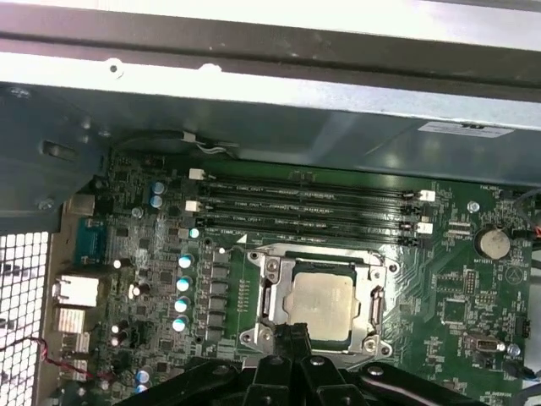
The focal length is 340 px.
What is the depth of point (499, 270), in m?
0.228
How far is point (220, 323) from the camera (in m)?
0.219
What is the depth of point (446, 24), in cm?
25.3
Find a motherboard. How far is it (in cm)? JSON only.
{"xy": [402, 271], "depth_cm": 22.7}
